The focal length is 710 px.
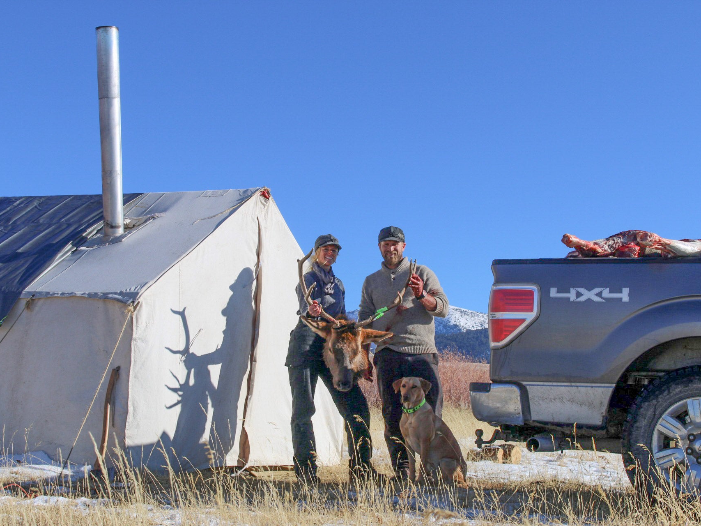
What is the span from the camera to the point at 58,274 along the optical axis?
695cm

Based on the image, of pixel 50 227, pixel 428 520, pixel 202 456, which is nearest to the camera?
pixel 428 520

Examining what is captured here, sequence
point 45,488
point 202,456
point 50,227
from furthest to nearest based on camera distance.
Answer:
point 50,227 > point 202,456 > point 45,488

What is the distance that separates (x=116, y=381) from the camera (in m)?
6.22

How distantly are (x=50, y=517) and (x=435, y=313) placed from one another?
128 inches

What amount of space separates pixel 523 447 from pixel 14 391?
21.0 ft

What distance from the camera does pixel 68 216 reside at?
8.29 metres

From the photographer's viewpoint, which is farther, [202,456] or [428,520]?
[202,456]

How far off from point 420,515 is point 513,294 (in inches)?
59.5

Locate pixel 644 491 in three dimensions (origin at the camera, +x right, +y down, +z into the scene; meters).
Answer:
(1.76, 1.37, 4.25)

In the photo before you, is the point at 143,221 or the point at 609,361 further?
the point at 143,221

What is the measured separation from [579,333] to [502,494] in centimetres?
153

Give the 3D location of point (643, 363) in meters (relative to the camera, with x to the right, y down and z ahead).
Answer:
(1.88, 0.64, 4.56)

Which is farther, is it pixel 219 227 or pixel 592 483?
pixel 219 227

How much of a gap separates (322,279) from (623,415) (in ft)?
9.48

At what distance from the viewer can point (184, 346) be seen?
667 cm

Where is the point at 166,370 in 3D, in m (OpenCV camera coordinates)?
(-1.66, 0.97, 6.44)

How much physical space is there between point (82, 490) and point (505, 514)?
10.8 feet

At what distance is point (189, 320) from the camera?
676 cm

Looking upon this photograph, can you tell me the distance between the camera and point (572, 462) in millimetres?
7845

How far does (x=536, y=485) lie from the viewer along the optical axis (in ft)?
18.3

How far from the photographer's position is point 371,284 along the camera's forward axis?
6390 mm

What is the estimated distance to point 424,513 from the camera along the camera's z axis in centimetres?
424
